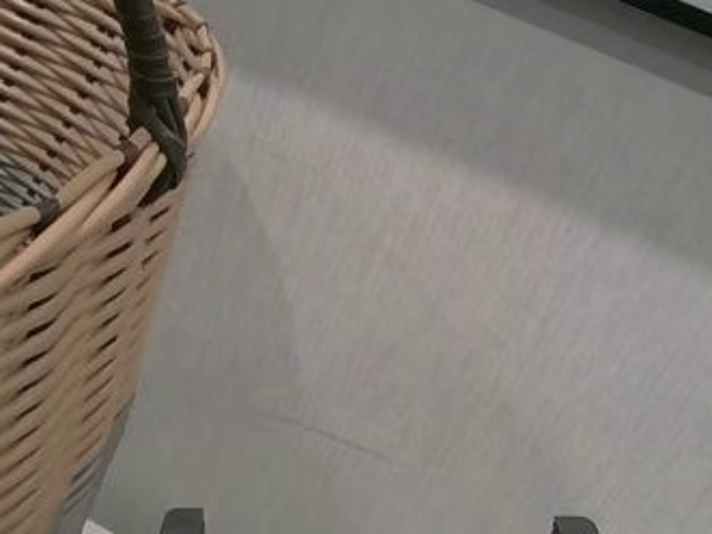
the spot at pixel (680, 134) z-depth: 0.52 m
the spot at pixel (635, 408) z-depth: 0.59 m
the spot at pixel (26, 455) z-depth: 0.25 m
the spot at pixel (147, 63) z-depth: 0.25 m
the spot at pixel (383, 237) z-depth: 0.57 m
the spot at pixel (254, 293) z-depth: 0.60 m
